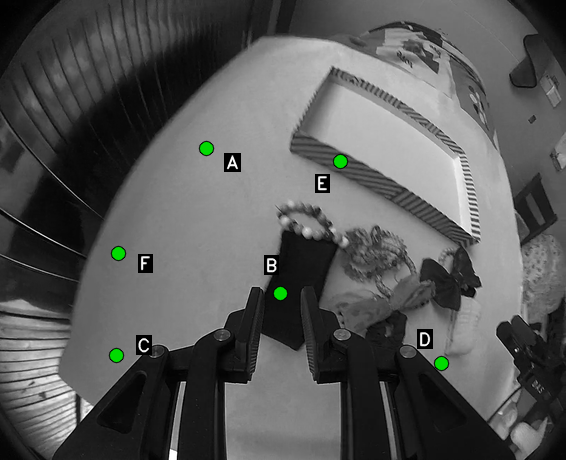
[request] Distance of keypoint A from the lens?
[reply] The camera is 0.232 m from keypoint A.
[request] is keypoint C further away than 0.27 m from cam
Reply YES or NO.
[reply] NO
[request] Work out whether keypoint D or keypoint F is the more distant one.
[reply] Farther: keypoint D
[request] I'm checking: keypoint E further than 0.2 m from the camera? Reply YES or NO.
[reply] YES
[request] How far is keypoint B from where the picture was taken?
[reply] About 0.174 m.
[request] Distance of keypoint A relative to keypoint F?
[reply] Roughly 0.156 m.
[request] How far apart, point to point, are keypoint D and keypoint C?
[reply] approx 0.399 m
